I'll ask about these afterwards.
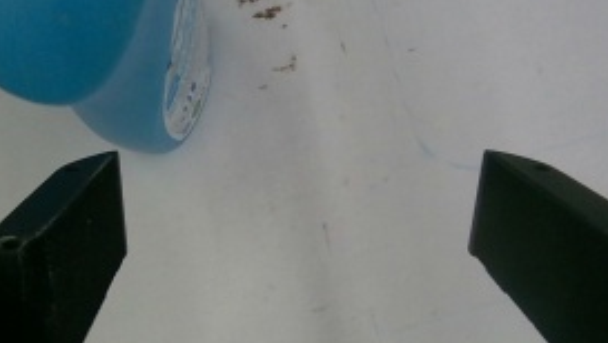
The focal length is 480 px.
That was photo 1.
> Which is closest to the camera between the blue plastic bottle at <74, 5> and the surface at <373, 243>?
the blue plastic bottle at <74, 5>
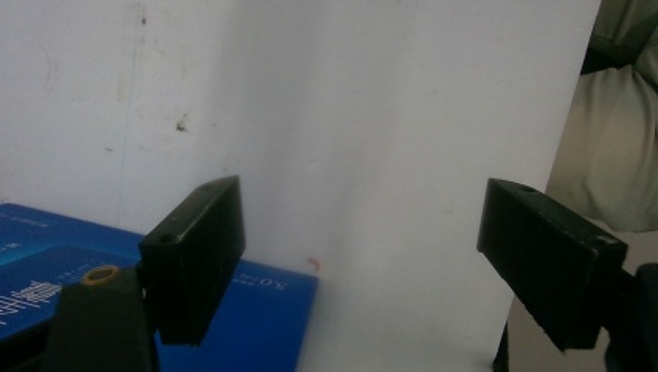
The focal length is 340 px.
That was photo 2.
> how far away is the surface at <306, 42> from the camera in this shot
22.3 centimeters
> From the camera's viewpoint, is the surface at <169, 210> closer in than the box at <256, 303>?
no
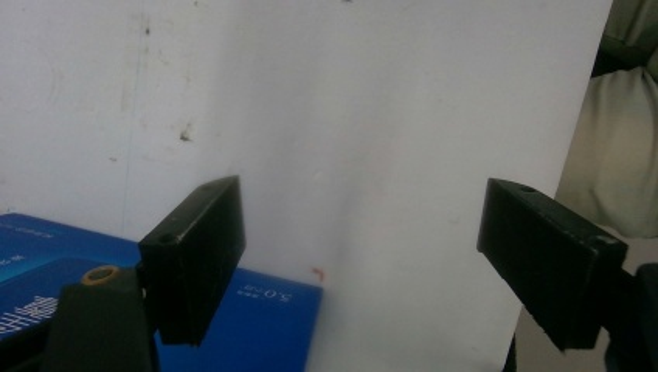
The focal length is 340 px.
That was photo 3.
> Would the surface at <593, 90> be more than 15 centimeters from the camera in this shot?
yes
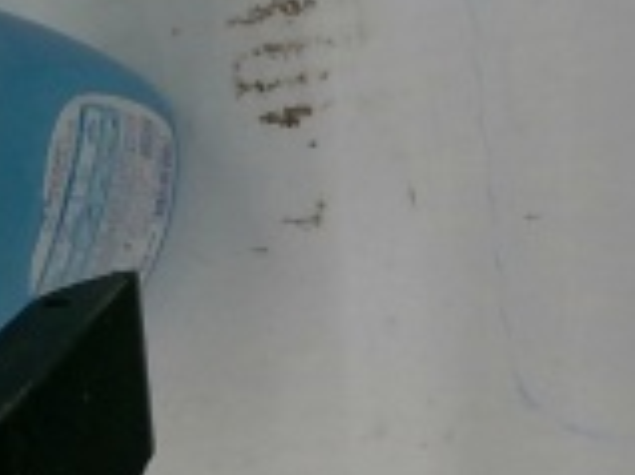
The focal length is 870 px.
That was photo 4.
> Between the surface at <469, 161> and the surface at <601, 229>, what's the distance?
4.8 centimeters
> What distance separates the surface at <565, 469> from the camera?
27.5 centimeters
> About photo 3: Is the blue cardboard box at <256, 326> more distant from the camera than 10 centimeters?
yes
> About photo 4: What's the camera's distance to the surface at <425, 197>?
27.7 centimeters
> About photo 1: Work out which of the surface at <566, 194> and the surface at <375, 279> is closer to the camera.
the surface at <566, 194>
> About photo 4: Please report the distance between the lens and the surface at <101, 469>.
8.7 centimeters
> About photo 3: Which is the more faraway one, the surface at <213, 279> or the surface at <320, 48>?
the surface at <320, 48>
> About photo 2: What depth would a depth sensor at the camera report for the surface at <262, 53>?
22.6 centimeters
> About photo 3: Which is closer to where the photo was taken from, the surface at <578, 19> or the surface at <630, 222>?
the surface at <578, 19>
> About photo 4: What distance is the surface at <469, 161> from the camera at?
27.7 centimeters
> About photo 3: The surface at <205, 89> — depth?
23.0 centimeters
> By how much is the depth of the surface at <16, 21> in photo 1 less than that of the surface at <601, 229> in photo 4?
17.1 centimeters
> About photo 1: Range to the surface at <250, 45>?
27.1 centimeters
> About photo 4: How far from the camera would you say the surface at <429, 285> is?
27.7 centimeters
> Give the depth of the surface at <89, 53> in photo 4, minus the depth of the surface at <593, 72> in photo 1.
-7.1 centimeters
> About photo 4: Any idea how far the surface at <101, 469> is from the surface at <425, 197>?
20.1 centimeters
